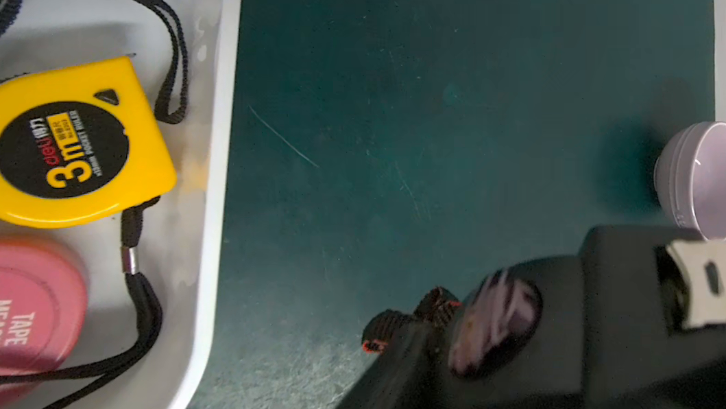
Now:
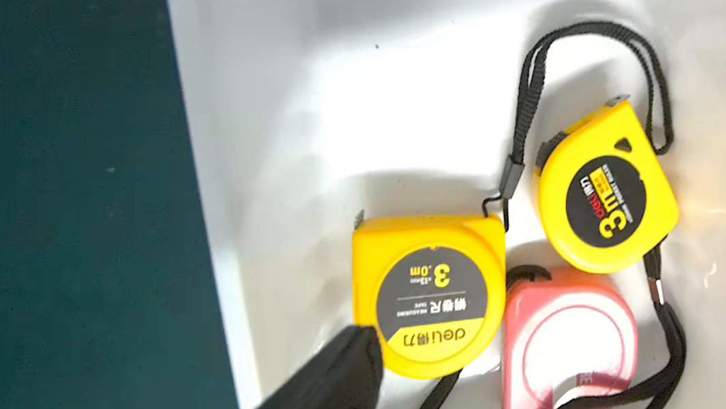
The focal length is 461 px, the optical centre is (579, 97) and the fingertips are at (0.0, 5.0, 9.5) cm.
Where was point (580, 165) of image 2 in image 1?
[33, 105]
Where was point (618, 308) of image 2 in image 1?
[63, 274]
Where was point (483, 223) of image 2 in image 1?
out of view
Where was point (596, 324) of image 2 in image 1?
[19, 291]
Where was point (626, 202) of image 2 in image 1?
[97, 154]
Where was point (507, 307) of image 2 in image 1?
out of view
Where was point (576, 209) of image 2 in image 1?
[13, 151]
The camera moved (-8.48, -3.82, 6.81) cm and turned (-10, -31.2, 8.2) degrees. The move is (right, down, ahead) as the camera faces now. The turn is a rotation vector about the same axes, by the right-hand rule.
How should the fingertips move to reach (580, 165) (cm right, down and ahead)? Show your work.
In image 1: (33, 105)
Lens distortion: small
Corrected for the turn = (33, 105) rotated by (10, 31.2, -8.2) degrees = (423, 72)
Shift in x = 423 - 580 = -157 px
Pixels from centre = 423 - 579 = -156 px
Depth = (focal length * move right - pixels from centre * move ahead) / shift = (461 * (-8.48) - (-156) * 6.81) / (-157) = (-3909.28 - (-1062.36)) / (-157) = -2846.92 / (-157) = 18.1 cm
Right of the camera ≈ 0.1 cm
Down from the camera ≈ 2.5 cm
Offset = (right, down, depth) - fingertips = (0.1, 2.5, 18.1) - (0.0, 5.0, 9.5) = (0.1, -2.5, 8.6) cm
Is that point where the fingertips would close? no
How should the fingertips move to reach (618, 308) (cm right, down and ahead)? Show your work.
In image 1: (63, 274)
Lens distortion: small
Corrected for the turn = (63, 274) rotated by (10, 31.2, -8.2) degrees = (462, 182)
Shift in x = 462 - 618 = -156 px
Pixels from centre = 462 - 579 = -117 px
Depth = (focal length * move right - pixels from centre * move ahead) / shift = (461 * (-8.48) - (-117) * 6.81) / (-156) = (-3909.28 - (-796.77)) / (-156) = -3112.51 / (-156) = 20.0 cm
Right of the camera ≈ 1.7 cm
Down from the camera ≈ 8.5 cm
Offset = (right, down, depth) - fingertips = (1.7, 8.5, 20.0) - (0.0, 5.0, 9.5) = (1.7, 3.5, 10.5) cm
Is that point where the fingertips would close? no
